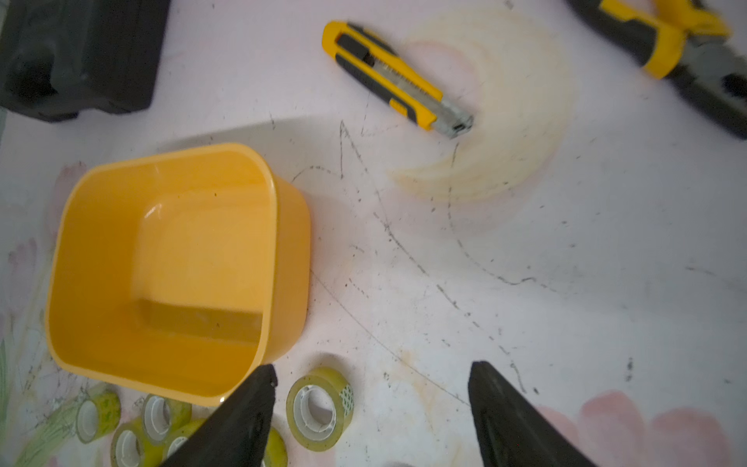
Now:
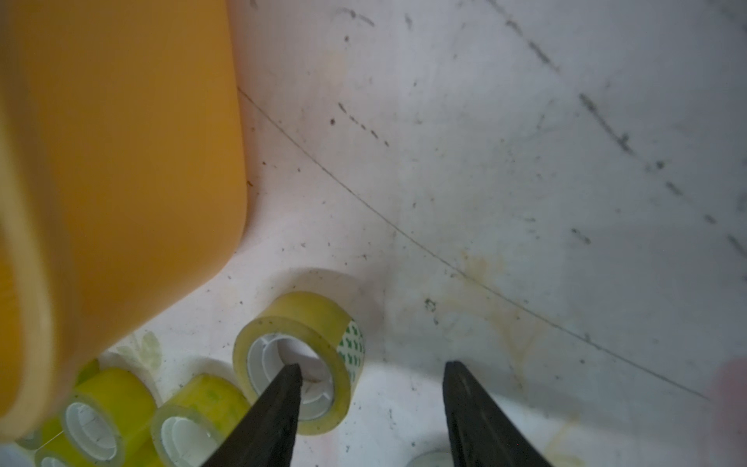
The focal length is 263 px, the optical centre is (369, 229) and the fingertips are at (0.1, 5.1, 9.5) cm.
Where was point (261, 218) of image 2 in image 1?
[309, 325]
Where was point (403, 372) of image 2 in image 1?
[373, 418]
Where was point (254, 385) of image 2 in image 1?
[297, 426]
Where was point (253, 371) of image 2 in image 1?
[296, 416]
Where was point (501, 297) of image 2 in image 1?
[417, 372]
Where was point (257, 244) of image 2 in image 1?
[305, 339]
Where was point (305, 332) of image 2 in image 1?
[325, 383]
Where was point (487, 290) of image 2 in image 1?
[411, 368]
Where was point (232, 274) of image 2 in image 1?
[289, 355]
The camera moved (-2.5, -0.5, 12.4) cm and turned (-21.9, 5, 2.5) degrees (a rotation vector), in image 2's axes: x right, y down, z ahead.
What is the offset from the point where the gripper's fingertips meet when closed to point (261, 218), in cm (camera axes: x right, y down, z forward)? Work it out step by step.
Same point in image 1: (309, 325)
Lens distortion: small
With the camera's turn undone = (309, 325) rotated by (21.9, -5, -2.5) degrees = (291, 224)
Parallax in x = 291 - 261 = 30 px
Pixels from centre = 291 - 369 = -78 px
Depth = (focal length * move right - pixels from centre * move ahead) / parallax = (263 * (-2.5) - (-78) * 12.4) / 30 = (-657.5 - (-967.2)) / 30 = 309.7 / 30 = 10.3 cm
Right of the camera = (x - centre x) * depth / focal length = (261 - 369) * 10.3 / 263 = -4.2 cm
Down from the camera = (y - centre y) * depth / focal length = (218 - 229) * 10.3 / 263 = -0.4 cm
From the fingertips = (right, down, depth) - fingertips = (-4.2, -0.4, 10.3) - (0.1, 5.1, 9.5) = (-4.3, -5.5, 0.8) cm
If I closed now, would that point be between the fingertips? no
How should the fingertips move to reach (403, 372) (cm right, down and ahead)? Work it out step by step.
Same point in image 1: (373, 418)
Lens distortion: small, but non-square pixels can throw off triangulation
Depth: about 10.6 cm
Right of the camera: about 1.4 cm
Down from the camera: about 5.4 cm
From the fingertips = (right, down, depth) - fingertips = (1.4, 5.4, 10.6) - (0.1, 5.1, 9.5) = (1.3, 0.3, 1.1) cm
If I closed now, would that point be between the fingertips? maybe
